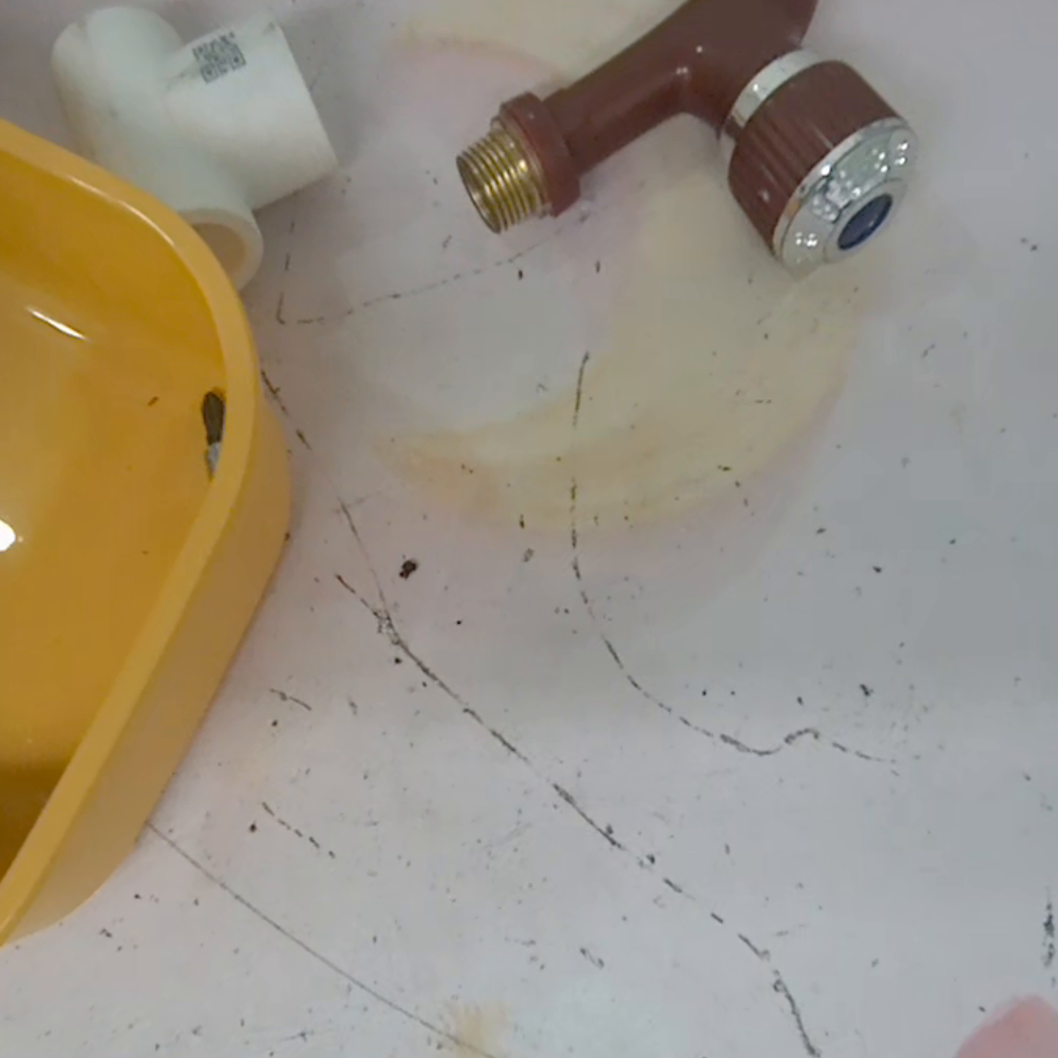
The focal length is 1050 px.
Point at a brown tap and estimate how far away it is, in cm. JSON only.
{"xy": [723, 66], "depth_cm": 25.0}
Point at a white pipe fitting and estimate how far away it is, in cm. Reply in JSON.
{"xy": [201, 118], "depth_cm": 24.4}
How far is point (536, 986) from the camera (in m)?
0.24
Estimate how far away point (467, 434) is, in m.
0.27
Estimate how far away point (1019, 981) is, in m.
0.23
